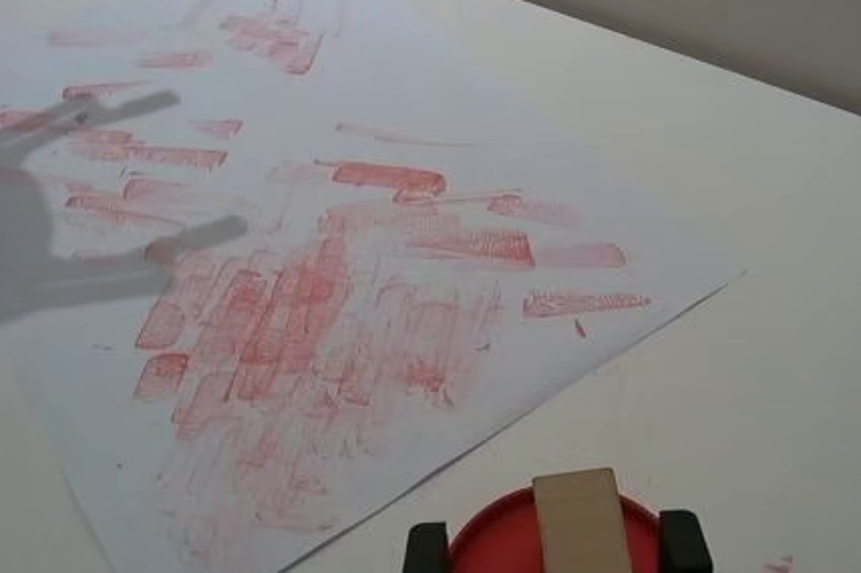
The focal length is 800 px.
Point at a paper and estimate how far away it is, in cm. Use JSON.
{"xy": [278, 252], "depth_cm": 27.4}
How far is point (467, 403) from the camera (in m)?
0.240
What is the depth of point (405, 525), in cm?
21.3
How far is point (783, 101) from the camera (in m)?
0.345
